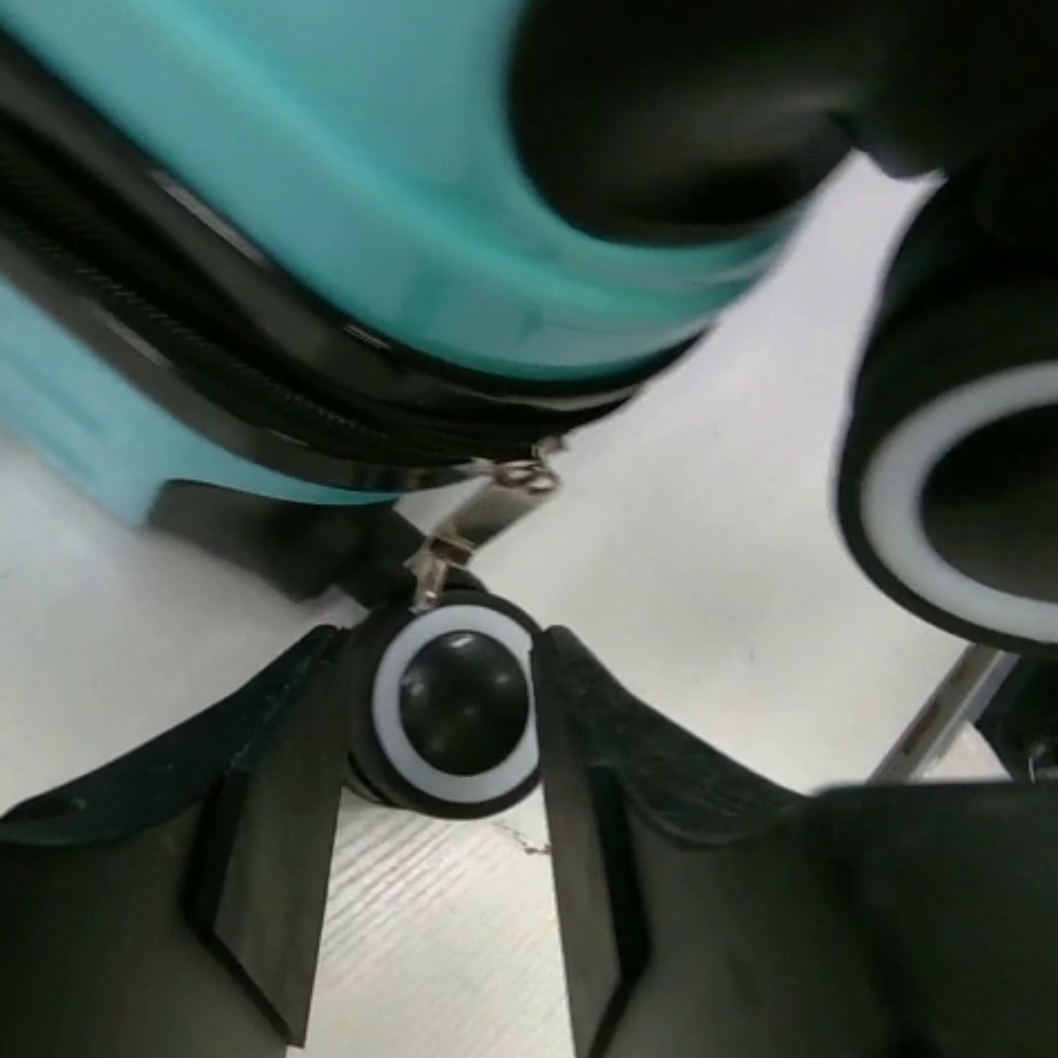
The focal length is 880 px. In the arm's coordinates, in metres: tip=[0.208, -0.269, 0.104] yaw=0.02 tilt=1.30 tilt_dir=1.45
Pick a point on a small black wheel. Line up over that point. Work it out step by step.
Small black wheel: at (454, 719)
Where the gripper would land: (360, 690)
Error right in the picture ≈ 0.021 m
Error up in the picture ≈ -0.005 m
Picture right, in the arm's axes = (cos(yaw), sin(yaw)) = (cos(0.02), sin(0.02)) = (1.000, 0.020)
Picture up, in the arm's axes = (-sin(yaw), cos(yaw)) = (-0.020, 1.000)
Move = error right × picture right + error up × picture up = 0.021 × (1.000, 0.020) + (-0.005) × (-0.020, 1.000) = (0.021, -0.005) m
Goal = tip + move = (0.208, -0.269) + (0.021, -0.005) = (0.229, -0.274) m
Distance to move = √(0.021² + (-0.005)²) = 0.022 m
Lined up before moving (within 0.02 m)? 0.022 ≥ 0.02, so no
